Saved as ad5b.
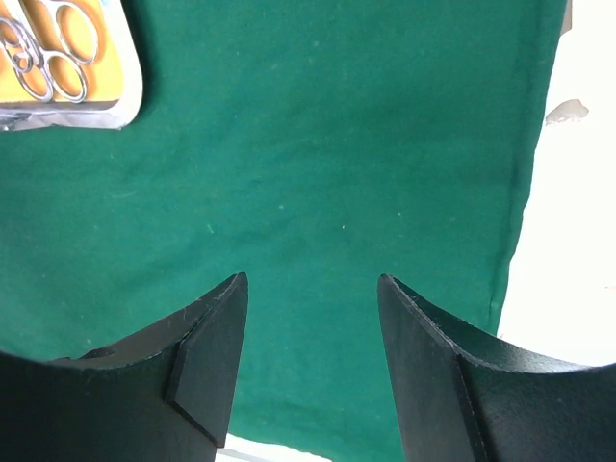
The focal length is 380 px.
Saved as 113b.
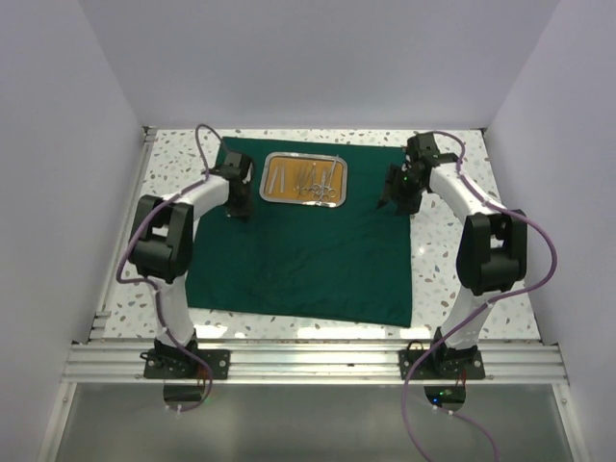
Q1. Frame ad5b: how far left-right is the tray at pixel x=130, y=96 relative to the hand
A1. Estimate: 10 centimetres to the left.

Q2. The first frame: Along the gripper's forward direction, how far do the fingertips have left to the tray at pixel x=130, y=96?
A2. That'd be 11 centimetres.

